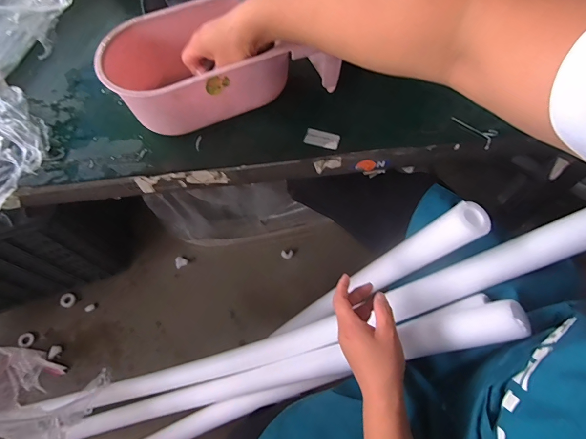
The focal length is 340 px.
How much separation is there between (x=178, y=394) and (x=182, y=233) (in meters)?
0.519

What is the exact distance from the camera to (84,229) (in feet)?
3.296

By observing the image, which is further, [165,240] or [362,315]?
[165,240]

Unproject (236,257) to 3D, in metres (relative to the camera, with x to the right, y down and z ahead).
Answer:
(-0.186, 0.126, 1.111)

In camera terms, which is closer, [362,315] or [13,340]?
[362,315]

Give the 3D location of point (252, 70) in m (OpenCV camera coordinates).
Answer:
(-0.048, -0.176, 0.398)

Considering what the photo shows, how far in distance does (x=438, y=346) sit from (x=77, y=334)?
3.385 ft

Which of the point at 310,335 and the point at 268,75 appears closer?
the point at 268,75

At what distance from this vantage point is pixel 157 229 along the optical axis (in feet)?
3.650

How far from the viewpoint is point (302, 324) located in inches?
25.16

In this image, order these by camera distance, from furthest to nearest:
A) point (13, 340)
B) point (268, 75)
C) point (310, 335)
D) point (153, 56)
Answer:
point (13, 340) → point (310, 335) → point (153, 56) → point (268, 75)

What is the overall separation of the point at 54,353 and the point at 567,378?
3.897ft

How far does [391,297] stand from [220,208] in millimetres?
694

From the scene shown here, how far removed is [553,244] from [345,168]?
0.271 meters

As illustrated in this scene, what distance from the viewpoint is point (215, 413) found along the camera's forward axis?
0.721 meters

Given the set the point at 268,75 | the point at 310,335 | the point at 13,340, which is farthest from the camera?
the point at 13,340

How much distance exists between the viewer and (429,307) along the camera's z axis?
1.581 ft

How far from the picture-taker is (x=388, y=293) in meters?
0.519

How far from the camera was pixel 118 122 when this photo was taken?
462 millimetres

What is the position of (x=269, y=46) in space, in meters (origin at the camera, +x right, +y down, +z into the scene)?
(-0.027, -0.200, 0.390)

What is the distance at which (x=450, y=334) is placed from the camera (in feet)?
1.384

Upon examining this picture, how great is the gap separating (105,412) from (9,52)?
2.575 ft

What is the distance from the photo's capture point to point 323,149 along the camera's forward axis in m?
0.445
